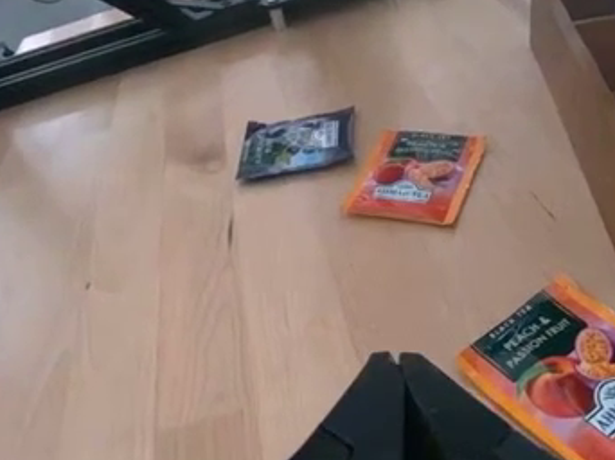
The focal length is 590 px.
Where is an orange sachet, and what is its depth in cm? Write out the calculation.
Pixel: (414, 182)
Opposite edges: (364, 169), (470, 181)
Span in pixels = sqrt((470 - 364)**2 + (181 - 169)**2) = 107 px
True span ~ 6.2 cm
Distance = focal length * true span / span in pixels = 590 * 6.2 / 107 = 34.2 cm
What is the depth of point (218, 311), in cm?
29.7
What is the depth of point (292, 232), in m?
0.327
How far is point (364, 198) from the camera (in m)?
0.327
